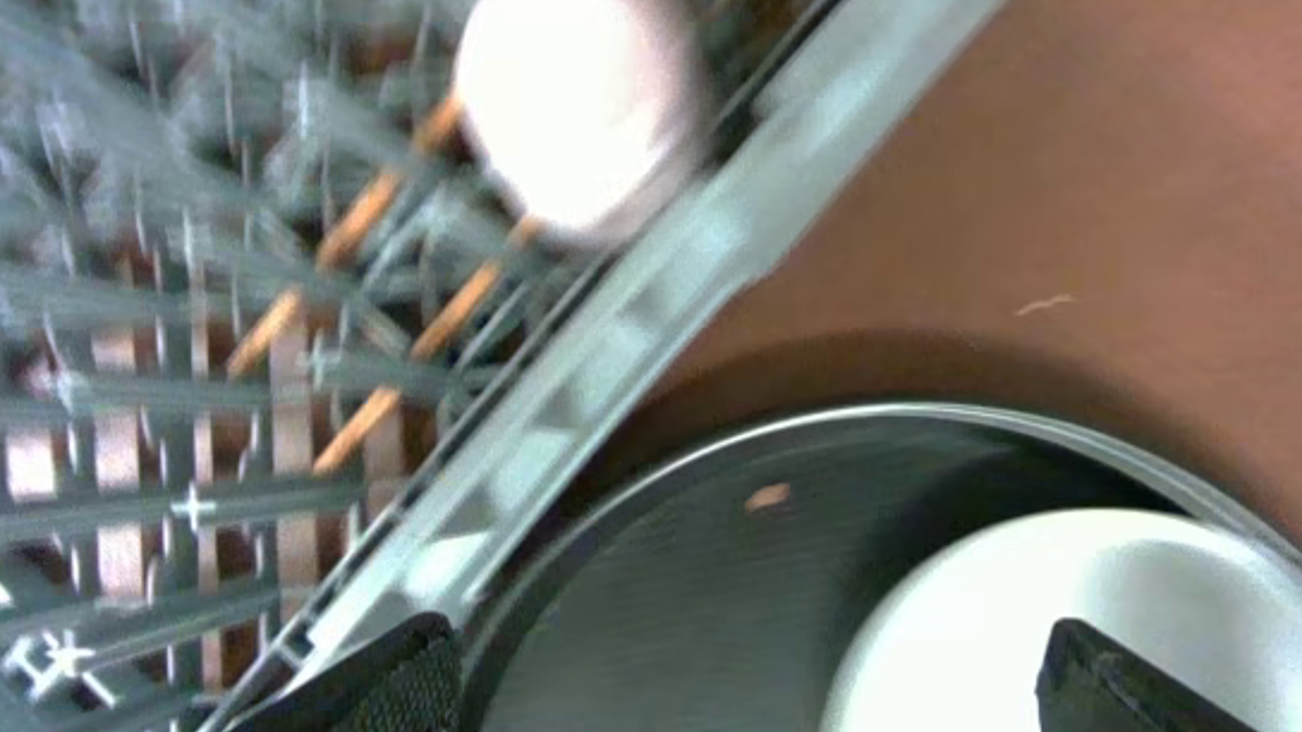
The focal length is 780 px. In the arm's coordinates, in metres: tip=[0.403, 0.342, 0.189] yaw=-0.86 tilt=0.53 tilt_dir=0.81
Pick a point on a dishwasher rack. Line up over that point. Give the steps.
Dishwasher rack: pixel (216, 77)
Where the gripper would land: (777, 517)
Error right in the image ≈ -0.219 m
Error up in the image ≈ 0.169 m
Image right, in the arm's axes = (cos(yaw), sin(yaw)) = (cos(-0.86), sin(-0.86)) = (0.652, -0.758)
Image up, in the arm's axes = (-sin(yaw), cos(yaw)) = (0.758, 0.652)
Move = error right × image right + error up × image up = -0.219 × (0.652, -0.758) + 0.169 × (0.758, 0.652) = (-0.015, 0.276) m
Target = tip + move = (0.403, 0.342) + (-0.015, 0.276) = (0.388, 0.618) m
Distance to move = √((-0.015)² + 0.276²) = 0.276 m
Lined up before moving (within 0.02 m)? 0.276 ≥ 0.02, so no
